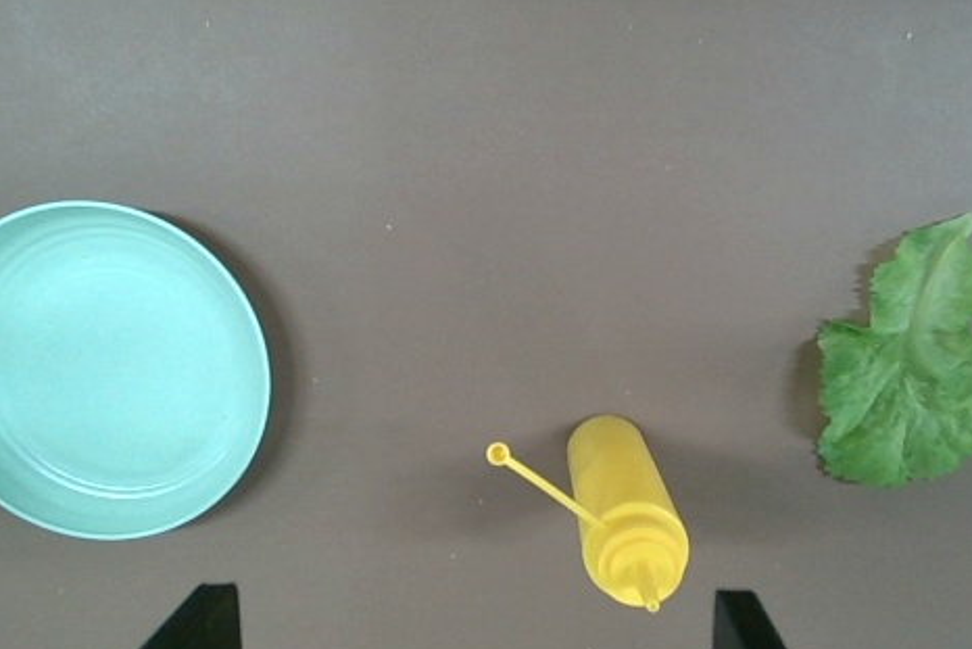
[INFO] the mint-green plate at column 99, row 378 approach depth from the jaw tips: 316 mm
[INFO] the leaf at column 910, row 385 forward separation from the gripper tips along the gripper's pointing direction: 310 mm
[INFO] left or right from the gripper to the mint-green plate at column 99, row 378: left
